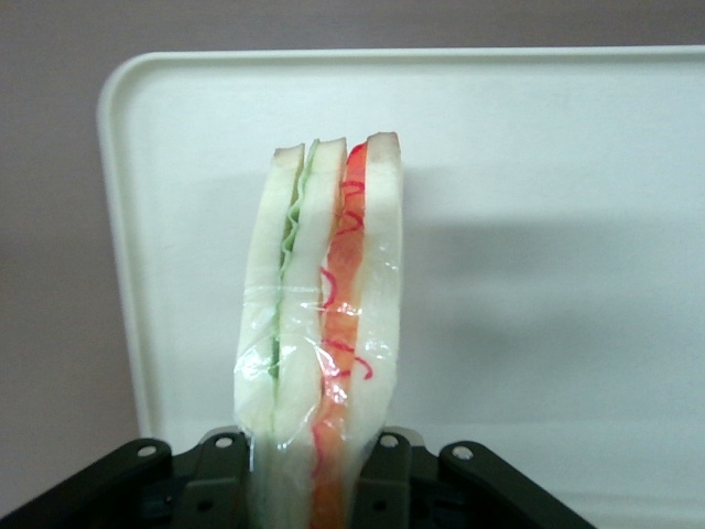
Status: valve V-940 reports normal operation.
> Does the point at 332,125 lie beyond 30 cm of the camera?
no
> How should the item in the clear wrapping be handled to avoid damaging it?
It should be held gently, with only light pressure, so that it is not crushed.
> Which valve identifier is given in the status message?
V-940
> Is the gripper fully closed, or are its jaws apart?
Jaws apart, around an item
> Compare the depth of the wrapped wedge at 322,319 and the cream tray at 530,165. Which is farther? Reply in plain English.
Between the wrapped wedge at 322,319 and the cream tray at 530,165, the object deeper in the scene is the cream tray.
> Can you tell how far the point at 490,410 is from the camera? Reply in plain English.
The distance from the camera to the point at 490,410 comes out to 25.2 cm.
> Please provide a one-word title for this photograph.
Sandwich
